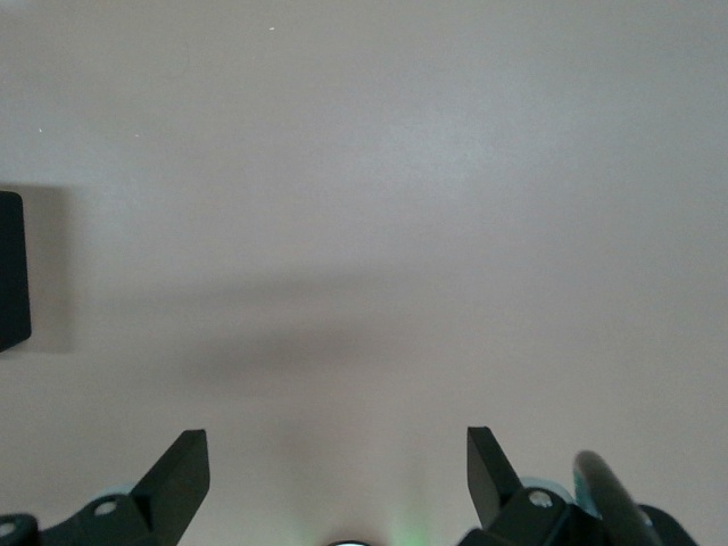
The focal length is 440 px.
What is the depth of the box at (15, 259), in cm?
63.8
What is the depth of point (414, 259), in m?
0.637
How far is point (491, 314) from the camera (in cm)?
64.6
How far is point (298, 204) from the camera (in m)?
0.631
